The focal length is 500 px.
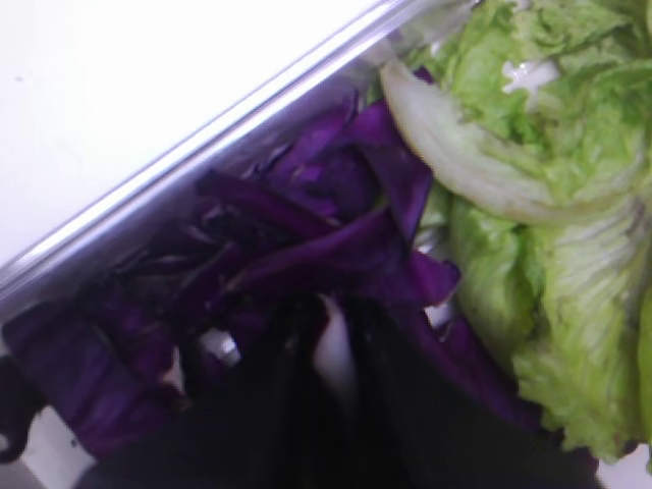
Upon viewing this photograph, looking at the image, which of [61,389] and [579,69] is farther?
[579,69]

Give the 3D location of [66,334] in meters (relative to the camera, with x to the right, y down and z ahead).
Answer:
(-0.052, 0.023, 0.101)

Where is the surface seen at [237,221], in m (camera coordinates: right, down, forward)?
(-0.019, 0.000, 0.103)

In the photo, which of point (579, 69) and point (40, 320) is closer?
point (40, 320)

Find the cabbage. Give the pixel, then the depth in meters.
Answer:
[307, 246], 0.101 meters

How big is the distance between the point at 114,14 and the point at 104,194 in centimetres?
4.5

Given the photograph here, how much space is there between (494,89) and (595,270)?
54 millimetres

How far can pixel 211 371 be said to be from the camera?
11.9cm

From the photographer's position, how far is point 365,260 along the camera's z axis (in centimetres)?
10.4

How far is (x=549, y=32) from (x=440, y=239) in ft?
0.206

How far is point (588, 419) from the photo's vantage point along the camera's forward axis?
0.116 metres

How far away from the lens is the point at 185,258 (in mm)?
100

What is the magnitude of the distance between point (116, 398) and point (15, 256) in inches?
1.85

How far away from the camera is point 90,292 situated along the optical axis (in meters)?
0.108

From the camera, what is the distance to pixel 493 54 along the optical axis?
122 mm

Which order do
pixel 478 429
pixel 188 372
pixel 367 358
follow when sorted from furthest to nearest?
pixel 188 372 → pixel 367 358 → pixel 478 429

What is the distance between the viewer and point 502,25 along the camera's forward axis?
121mm

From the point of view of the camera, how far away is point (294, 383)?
9.3cm
